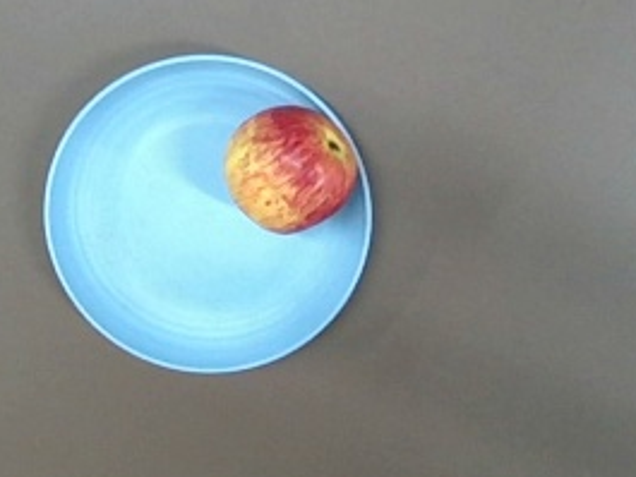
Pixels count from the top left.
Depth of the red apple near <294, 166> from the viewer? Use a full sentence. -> The red apple near <294, 166> sits 50.9 centimeters from the camera.
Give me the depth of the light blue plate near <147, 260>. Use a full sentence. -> From the lens, the light blue plate near <147, 260> is about 59.0 centimeters away.
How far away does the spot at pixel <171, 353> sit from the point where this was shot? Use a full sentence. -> The z-distance from the camera to the spot at pixel <171, 353> is 59.5 centimeters.
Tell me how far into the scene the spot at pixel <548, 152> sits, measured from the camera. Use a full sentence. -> From the viewpoint of this photo, the spot at pixel <548, 152> is 59.2 centimeters away.
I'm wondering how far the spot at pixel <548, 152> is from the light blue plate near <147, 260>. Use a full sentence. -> The spot at pixel <548, 152> lies at a distance from the light blue plate near <147, 260> of about 26.3 centimeters.
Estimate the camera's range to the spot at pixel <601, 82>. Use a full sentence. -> The estimated depth of the spot at pixel <601, 82> from the camera is 58.2 centimeters.
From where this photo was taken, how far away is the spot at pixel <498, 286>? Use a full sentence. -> The spot at pixel <498, 286> appears at a camera distance of 61.2 centimeters.
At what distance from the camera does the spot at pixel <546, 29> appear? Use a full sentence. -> Relative to the camera, the spot at pixel <546, 29> sits at a depth of 57.3 centimeters.
